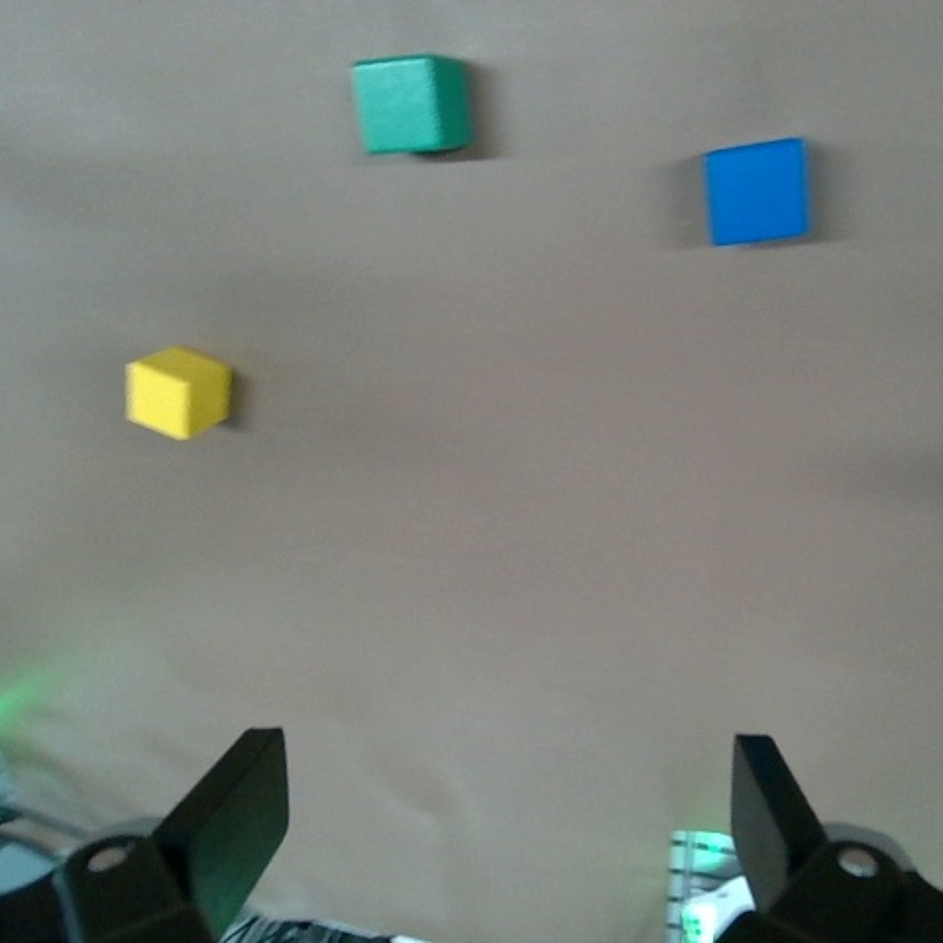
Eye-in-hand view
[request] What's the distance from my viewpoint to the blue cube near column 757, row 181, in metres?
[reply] It's about 0.403 metres away.
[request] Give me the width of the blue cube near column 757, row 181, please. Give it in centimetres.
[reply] 5.2 centimetres or so.
